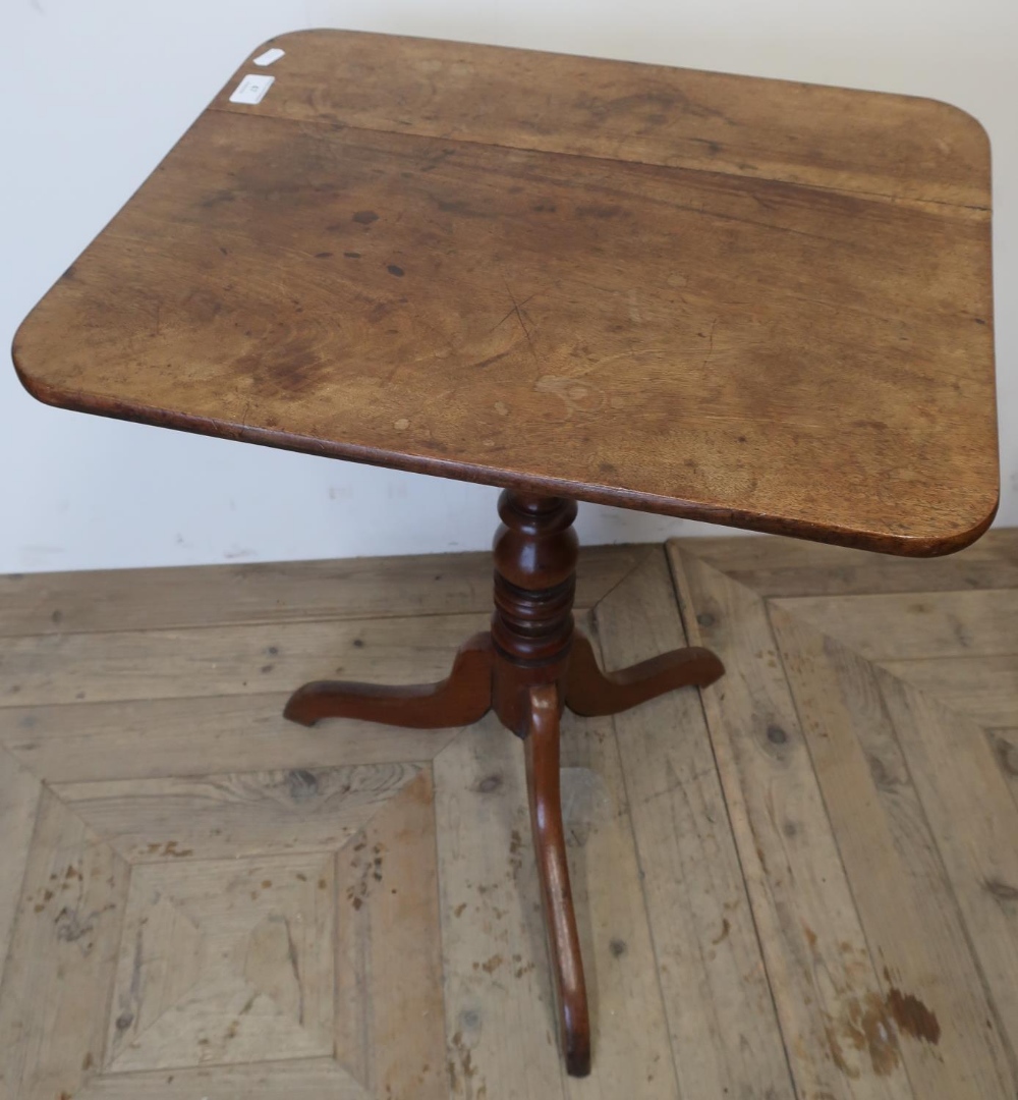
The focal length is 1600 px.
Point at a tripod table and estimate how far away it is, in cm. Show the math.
Location: (561, 331)
Edge pixels: (68, 277), (992, 377)
Size in pixels = √((992 - 68)² + (377 - 277)²) = 929 px
Real size ≈ 68.0 cm
Distance = focal length × real size / size in pixels = 1600 × 68.0 / 929 = 117.1 cm
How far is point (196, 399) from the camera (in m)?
1.078
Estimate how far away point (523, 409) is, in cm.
108.0
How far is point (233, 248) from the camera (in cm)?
118.1
